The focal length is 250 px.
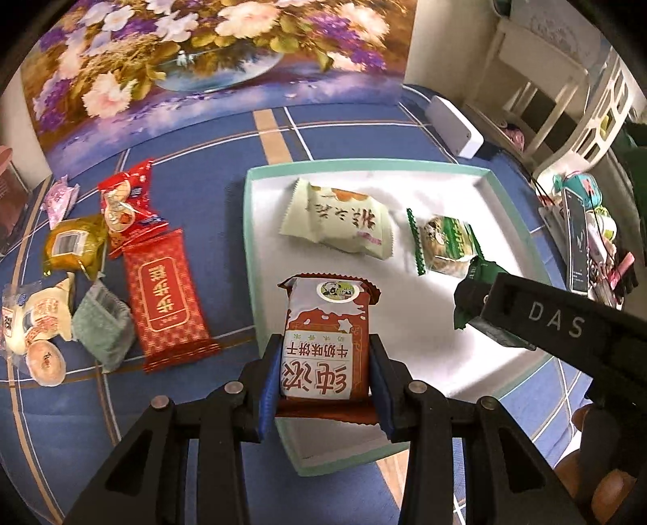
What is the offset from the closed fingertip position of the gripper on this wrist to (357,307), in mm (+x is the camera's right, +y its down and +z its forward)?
(16, -20, -18)

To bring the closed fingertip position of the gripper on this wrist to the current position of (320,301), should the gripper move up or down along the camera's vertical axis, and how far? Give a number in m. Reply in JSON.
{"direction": "up", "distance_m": 0.024}

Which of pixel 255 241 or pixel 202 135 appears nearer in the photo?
pixel 255 241

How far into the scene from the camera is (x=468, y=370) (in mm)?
173

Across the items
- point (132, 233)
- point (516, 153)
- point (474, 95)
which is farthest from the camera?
point (474, 95)

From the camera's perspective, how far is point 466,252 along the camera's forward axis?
0.188m

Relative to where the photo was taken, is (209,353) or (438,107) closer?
(209,353)

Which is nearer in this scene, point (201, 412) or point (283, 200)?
point (201, 412)

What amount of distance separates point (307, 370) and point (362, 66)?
394 millimetres

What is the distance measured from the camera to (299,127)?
272mm

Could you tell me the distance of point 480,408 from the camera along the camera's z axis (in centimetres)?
6.1

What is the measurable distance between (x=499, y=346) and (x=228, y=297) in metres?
0.244

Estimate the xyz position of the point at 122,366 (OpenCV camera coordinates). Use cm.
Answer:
(-16.3, 7.3, 14.3)

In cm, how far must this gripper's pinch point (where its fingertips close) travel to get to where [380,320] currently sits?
6.9

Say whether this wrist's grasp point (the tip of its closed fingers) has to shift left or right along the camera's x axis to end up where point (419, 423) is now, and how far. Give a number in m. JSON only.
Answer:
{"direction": "right", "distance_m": 0.029}

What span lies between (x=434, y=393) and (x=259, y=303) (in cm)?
12.1

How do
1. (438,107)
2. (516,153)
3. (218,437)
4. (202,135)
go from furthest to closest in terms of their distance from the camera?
(516,153) > (438,107) > (202,135) > (218,437)

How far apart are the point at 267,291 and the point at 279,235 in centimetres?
5.0

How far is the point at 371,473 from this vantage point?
136 millimetres

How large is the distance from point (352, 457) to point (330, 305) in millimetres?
105

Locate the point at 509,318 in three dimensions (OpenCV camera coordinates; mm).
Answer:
(69, 15, 72)

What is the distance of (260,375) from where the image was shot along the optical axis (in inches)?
3.30

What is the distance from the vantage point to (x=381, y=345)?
104mm

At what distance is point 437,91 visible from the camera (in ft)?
1.366

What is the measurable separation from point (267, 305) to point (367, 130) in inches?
10.38

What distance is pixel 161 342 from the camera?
14.0 centimetres

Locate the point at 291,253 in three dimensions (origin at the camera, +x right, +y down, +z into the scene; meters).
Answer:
(-0.025, -0.019, 0.197)
